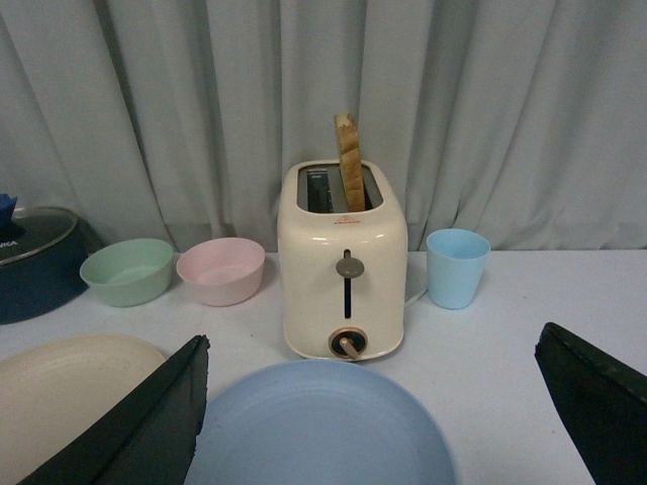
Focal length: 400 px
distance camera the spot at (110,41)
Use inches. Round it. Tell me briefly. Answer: Roughly 19 in.
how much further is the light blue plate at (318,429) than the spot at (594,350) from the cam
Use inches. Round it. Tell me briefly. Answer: Close to 11 in.
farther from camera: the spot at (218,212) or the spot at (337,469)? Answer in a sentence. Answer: The spot at (218,212), it's more distant.
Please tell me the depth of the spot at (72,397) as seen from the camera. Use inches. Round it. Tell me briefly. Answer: Somewhere near 16 in.
